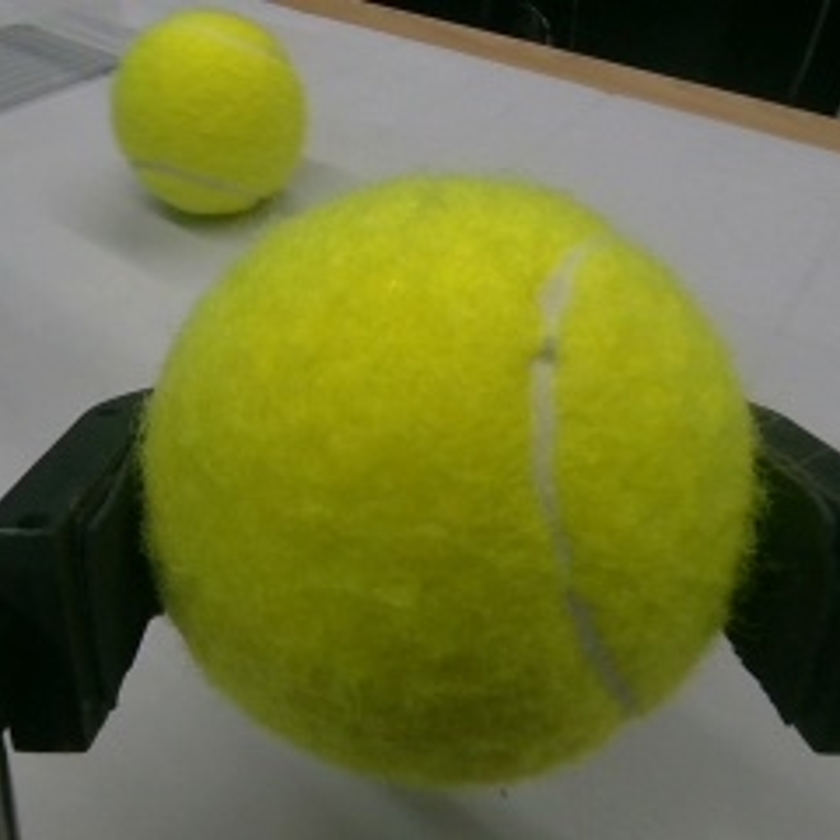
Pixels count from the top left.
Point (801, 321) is zero millimetres above the table.
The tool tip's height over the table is fifty-eight millimetres.
